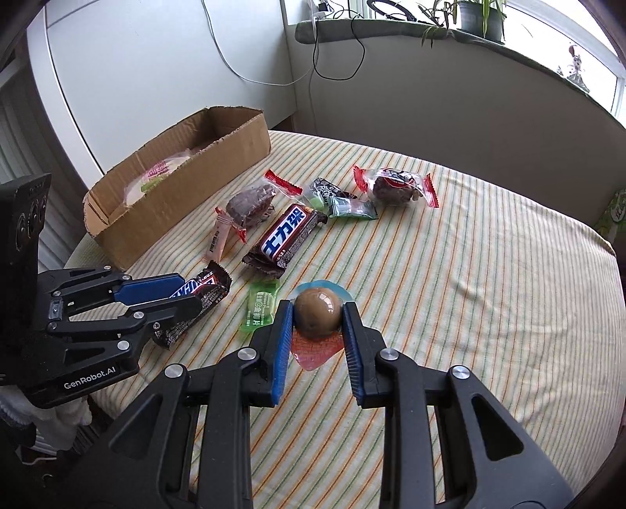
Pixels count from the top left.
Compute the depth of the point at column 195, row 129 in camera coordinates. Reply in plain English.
About 34.6 centimetres.
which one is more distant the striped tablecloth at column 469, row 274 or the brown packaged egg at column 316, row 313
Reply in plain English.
The striped tablecloth is deeper.
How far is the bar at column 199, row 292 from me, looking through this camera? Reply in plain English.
I'd estimate 15.6 centimetres.
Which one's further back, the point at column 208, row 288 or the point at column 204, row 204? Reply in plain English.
The point at column 204, row 204 sits farther back.
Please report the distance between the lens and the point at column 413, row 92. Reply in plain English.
The depth is 49.2 centimetres.
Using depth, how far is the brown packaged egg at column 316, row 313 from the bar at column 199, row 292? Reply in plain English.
9.3 centimetres
